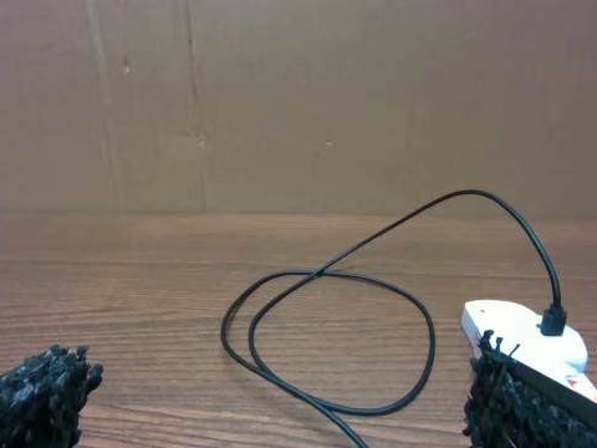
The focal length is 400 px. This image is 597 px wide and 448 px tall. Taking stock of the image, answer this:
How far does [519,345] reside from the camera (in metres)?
0.295

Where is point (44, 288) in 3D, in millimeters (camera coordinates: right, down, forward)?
(-297, 75, 457)

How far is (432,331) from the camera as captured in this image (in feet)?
1.275

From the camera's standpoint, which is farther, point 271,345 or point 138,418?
point 271,345

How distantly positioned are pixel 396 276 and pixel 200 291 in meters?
0.226

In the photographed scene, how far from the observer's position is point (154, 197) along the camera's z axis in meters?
0.650

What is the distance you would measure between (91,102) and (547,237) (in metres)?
0.687

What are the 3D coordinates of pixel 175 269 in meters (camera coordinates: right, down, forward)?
(-0.152, 0.056, 0.494)

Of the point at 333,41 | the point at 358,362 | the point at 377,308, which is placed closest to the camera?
the point at 358,362

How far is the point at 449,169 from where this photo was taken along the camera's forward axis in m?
0.609

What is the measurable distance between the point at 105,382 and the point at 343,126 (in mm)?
442

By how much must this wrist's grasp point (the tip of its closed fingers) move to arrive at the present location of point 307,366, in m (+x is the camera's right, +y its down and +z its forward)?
(0.012, 0.089, 0.255)

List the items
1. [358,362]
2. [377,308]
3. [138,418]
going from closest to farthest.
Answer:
[138,418] < [358,362] < [377,308]

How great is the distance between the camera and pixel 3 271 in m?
0.489

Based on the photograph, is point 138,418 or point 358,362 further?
point 358,362

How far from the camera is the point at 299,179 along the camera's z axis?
62.6 cm

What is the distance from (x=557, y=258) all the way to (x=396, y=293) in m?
0.231

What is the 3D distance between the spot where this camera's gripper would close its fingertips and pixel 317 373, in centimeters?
26.4

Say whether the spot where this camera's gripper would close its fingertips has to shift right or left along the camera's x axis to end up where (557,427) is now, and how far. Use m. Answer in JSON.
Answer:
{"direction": "right", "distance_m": 0.048}

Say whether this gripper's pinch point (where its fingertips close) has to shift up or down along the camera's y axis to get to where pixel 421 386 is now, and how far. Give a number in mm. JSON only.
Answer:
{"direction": "down", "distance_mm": 96}

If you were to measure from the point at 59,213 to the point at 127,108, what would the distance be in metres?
0.220

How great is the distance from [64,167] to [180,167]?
0.641 ft

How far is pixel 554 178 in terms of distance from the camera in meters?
0.607

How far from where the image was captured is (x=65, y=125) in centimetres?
60.8

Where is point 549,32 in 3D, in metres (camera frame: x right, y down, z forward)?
(0.322, -0.246, 0.526)

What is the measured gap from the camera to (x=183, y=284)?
0.465 metres

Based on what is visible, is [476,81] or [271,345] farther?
[476,81]
